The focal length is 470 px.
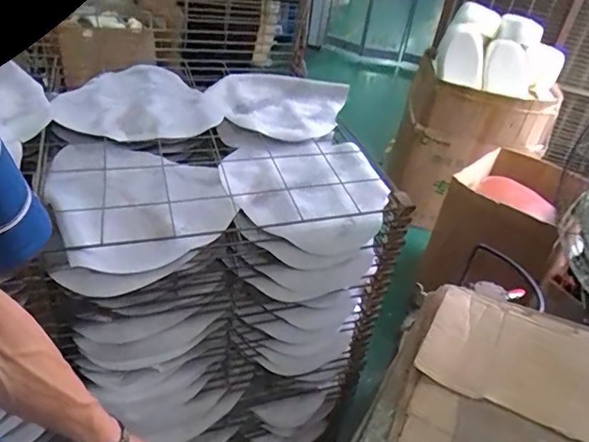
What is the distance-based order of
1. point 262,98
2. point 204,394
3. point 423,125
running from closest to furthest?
point 204,394 < point 262,98 < point 423,125

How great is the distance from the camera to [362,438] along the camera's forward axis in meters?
0.78

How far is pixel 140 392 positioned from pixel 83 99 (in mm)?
615

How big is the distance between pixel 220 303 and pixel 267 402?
13.45 inches

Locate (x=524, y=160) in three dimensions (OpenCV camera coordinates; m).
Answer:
(1.133, -0.299, 2.338)

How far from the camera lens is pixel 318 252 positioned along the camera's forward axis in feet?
2.53

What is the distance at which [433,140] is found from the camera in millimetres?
2456

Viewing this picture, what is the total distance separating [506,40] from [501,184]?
94.0 centimetres

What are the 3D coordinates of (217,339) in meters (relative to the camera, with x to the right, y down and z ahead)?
(-0.144, 0.221, 0.887)

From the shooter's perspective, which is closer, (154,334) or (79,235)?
(79,235)

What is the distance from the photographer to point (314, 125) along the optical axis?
1.05m

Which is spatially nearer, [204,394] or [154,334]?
[154,334]

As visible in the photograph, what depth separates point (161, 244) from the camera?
70.7cm

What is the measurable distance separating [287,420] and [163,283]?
514mm

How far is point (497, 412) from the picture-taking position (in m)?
0.78

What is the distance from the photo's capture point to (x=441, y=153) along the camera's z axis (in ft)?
7.79

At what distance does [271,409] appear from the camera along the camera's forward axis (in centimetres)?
105.6

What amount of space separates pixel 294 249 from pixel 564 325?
589 mm

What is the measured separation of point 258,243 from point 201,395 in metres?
0.38

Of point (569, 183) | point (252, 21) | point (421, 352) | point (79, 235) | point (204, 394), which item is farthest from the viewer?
point (569, 183)

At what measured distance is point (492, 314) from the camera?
96.3 centimetres

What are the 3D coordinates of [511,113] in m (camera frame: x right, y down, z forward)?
(1.071, -0.530, 2.343)
